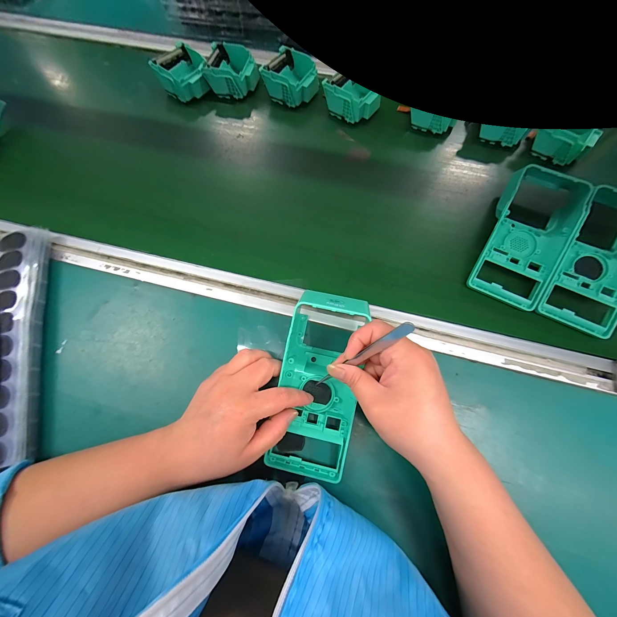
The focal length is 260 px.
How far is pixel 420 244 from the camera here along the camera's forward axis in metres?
0.357

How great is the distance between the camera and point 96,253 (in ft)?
1.178

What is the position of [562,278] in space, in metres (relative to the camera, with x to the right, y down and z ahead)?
(0.308, -0.037, 0.313)

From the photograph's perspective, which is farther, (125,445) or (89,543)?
(125,445)

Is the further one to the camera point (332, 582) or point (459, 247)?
point (459, 247)

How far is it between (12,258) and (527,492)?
654 mm

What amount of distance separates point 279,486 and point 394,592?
0.103 meters

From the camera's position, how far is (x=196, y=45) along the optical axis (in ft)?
1.659

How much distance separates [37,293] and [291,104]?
460 millimetres

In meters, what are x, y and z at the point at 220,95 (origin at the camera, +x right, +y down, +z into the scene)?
(-0.152, -0.366, 0.446)

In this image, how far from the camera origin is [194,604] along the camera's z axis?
5.78 inches

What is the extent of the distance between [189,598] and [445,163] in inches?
21.49

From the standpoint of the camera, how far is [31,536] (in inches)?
7.78

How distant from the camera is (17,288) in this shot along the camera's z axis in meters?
0.315

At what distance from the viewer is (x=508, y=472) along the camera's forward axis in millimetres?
265

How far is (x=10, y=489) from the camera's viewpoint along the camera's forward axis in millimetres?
216

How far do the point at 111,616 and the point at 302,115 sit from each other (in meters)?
0.587

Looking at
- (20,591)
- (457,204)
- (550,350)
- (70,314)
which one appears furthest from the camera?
(457,204)

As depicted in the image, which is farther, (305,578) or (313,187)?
(313,187)

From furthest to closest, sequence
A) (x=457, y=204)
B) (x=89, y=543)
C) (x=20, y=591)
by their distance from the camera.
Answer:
(x=457, y=204) → (x=89, y=543) → (x=20, y=591)

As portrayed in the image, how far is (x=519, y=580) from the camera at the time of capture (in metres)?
0.171

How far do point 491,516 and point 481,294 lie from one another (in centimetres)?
23.8

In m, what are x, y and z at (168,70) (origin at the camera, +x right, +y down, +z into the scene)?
(-0.233, -0.395, 0.430)
